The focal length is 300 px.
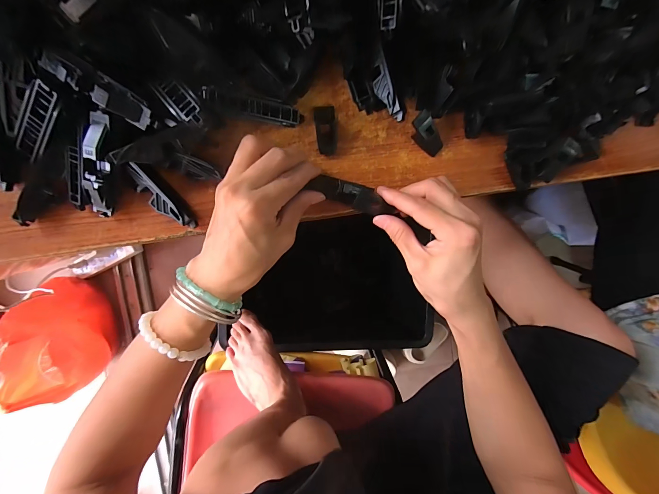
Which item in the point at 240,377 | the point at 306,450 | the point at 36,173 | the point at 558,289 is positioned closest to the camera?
the point at 306,450

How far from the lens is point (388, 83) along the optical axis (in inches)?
9.22

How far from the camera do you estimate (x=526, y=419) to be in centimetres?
26.7

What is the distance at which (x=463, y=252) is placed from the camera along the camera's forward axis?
219mm

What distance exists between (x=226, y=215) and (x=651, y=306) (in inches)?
22.59

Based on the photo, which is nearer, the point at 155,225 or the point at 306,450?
the point at 306,450

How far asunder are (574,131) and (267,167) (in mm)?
280

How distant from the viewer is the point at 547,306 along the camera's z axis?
395mm

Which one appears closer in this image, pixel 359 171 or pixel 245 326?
pixel 359 171

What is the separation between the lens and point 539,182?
28.9cm

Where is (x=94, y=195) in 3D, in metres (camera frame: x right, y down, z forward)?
(-0.180, -0.040, 0.230)

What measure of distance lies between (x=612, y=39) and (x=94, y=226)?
459 mm

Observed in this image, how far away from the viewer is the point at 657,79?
0.900ft

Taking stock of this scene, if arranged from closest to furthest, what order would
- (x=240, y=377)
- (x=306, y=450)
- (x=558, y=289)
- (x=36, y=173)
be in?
(x=306, y=450) → (x=36, y=173) → (x=558, y=289) → (x=240, y=377)

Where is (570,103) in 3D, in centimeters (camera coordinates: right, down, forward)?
(21.5, -12.7, 26.6)

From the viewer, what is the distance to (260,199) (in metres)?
0.202

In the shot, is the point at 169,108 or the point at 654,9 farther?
the point at 654,9

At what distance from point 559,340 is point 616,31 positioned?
12.48 inches

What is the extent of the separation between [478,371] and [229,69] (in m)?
0.330

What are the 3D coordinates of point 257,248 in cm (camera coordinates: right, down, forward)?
(-5.1, 0.1, 21.4)

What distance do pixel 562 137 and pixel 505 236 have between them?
0.190m

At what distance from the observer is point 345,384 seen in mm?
498

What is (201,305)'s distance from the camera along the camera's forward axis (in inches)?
8.99
